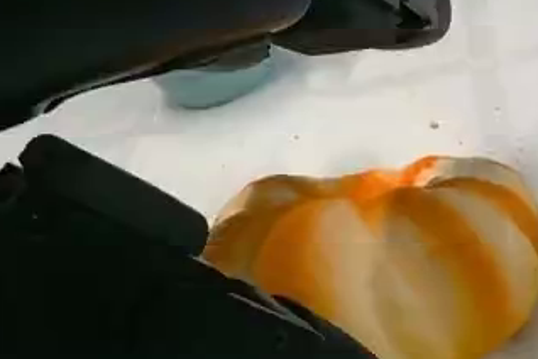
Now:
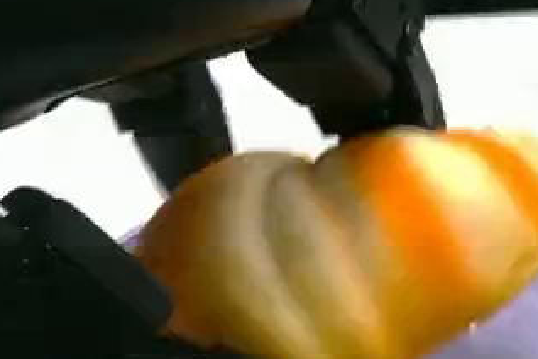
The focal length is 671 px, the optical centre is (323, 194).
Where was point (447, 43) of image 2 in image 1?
out of view
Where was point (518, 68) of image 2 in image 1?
out of view
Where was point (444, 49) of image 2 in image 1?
out of view
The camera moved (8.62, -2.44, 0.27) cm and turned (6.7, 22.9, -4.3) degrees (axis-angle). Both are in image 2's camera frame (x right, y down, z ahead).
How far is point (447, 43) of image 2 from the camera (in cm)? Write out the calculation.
Same point in image 1: out of view, so can't triangulate
Depth by eye ~ 47.2 cm
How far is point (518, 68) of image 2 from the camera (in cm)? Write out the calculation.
Same point in image 1: out of view, so can't triangulate
Depth by eye ~ 43.7 cm
